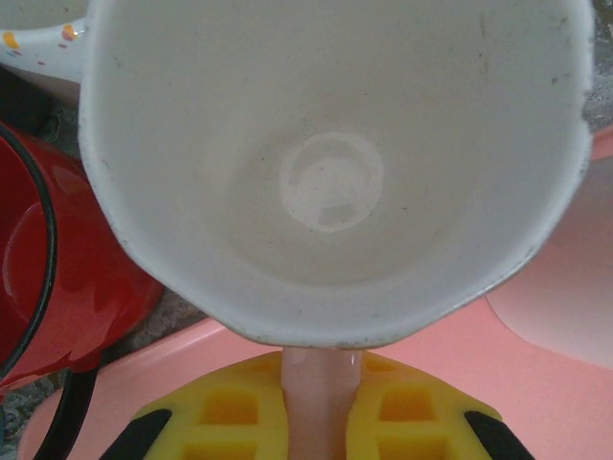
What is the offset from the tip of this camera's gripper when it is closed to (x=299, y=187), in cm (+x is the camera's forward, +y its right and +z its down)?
(3.0, -0.5, -4.9)

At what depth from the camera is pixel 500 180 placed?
73mm

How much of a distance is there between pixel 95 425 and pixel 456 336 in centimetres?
17.0

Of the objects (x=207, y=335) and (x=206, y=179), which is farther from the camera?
(x=207, y=335)

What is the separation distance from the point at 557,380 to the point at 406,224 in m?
0.132

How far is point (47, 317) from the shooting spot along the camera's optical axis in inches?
3.80

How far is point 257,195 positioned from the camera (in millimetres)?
111

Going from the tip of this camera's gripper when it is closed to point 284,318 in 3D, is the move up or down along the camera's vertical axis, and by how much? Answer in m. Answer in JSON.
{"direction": "up", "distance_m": 0.021}

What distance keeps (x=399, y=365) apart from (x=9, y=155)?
14.7 centimetres

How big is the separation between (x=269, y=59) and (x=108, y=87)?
43 millimetres

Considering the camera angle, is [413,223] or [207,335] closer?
[413,223]

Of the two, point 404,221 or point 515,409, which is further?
point 515,409

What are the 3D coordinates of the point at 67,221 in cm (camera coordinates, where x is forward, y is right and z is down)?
(10.2, -6.7, -0.2)

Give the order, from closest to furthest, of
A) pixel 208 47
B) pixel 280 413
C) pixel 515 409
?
1. pixel 280 413
2. pixel 208 47
3. pixel 515 409

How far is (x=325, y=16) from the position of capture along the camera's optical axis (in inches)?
3.54

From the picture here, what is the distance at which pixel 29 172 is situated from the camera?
98 millimetres

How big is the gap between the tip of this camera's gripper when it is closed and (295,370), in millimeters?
24

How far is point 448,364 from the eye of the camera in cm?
16.9

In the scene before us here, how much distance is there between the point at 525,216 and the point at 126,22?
77 millimetres

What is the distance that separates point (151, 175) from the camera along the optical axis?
2.91 inches

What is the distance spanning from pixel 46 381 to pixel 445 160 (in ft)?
0.657

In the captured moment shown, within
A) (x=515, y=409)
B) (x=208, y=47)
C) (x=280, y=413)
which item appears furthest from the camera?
(x=515, y=409)

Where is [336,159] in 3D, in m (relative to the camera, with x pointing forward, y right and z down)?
(0.123, 0.008, -0.023)

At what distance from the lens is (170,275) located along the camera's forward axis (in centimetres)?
6.0

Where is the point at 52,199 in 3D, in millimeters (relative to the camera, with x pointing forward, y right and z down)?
(98, -68, -8)

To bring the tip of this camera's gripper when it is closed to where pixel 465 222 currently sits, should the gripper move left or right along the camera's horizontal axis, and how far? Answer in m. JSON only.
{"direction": "right", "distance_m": 0.031}

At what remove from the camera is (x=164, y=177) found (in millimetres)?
78
